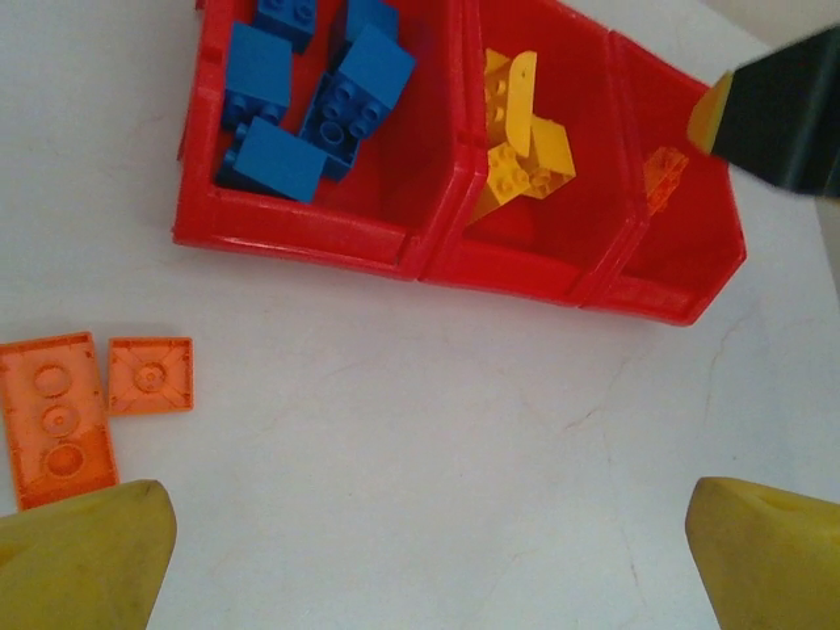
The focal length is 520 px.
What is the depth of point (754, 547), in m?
0.074
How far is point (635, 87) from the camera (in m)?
0.366
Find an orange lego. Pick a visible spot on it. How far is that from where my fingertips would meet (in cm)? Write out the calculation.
Where the fingertips would meet: pixel (429, 506), depth: about 9.4 cm
Orange lego: pixel (150, 368), depth: about 21.8 cm
Forward = object depth - fingertip depth = 21.8 - 9.4 = 12.4 cm
Right of the fingertips: about -11.7 cm
Down from the fingertips: about -1.2 cm
Straight-line distance = sqrt(forward^2 + right^2 + down^2) = sqrt(12.4^2 + (-11.7)^2 + (-1.2)^2) = 17.1 cm
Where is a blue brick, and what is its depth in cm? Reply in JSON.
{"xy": [257, 78], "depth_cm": 24.5}
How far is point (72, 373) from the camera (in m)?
0.203
